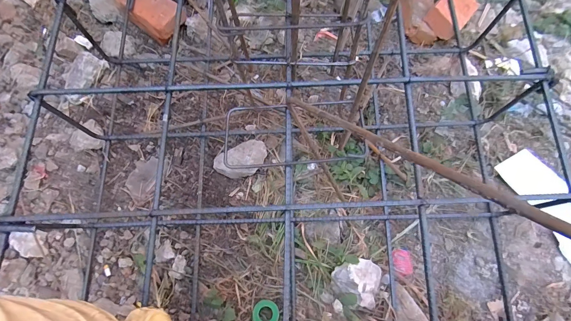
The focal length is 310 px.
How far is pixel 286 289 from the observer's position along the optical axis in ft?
1.274

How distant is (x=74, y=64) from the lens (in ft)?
2.450

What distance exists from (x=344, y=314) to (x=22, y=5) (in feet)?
3.677

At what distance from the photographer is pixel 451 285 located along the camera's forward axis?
562 millimetres

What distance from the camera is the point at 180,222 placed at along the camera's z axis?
0.600 metres

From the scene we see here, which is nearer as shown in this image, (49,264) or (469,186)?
(469,186)

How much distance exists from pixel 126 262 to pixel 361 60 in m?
0.662

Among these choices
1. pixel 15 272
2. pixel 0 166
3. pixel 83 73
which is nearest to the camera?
pixel 15 272

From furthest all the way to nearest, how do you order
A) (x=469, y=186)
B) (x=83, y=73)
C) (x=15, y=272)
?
(x=83, y=73), (x=15, y=272), (x=469, y=186)

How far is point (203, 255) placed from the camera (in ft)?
1.904

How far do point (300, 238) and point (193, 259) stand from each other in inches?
7.95

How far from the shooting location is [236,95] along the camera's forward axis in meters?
0.726

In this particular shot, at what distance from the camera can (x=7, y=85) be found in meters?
0.721

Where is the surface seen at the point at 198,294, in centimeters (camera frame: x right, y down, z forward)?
(-15.4, 23.7, 55.1)

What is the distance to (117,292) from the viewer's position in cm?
56.1

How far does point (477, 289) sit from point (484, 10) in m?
0.714

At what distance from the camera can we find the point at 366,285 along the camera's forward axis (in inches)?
21.36

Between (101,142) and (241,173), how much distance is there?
11.45 inches

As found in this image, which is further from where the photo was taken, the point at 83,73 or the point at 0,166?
the point at 83,73

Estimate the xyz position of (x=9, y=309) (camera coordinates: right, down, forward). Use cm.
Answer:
(-19.4, 10.4, 21.9)

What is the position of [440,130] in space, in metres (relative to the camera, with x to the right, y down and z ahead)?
(0.335, -0.066, 0.673)

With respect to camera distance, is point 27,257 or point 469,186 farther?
point 27,257

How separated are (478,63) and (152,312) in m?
0.826
